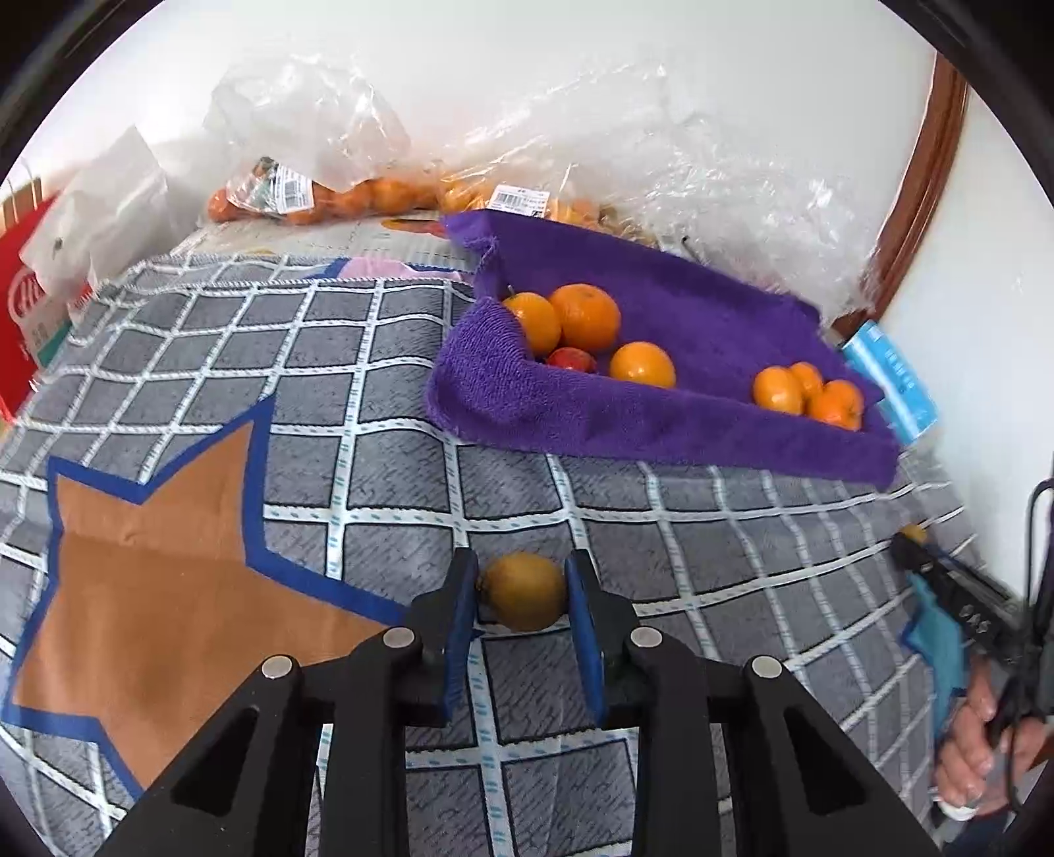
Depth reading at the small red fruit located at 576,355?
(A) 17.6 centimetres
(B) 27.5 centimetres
(A)
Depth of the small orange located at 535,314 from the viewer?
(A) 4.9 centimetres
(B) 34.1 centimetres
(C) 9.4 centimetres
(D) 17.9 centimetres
(D)
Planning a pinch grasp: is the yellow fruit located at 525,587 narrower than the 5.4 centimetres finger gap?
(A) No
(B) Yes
(B)
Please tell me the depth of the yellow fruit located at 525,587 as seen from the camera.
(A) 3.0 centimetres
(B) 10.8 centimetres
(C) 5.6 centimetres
(B)
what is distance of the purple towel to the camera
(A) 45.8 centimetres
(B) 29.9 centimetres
(B)
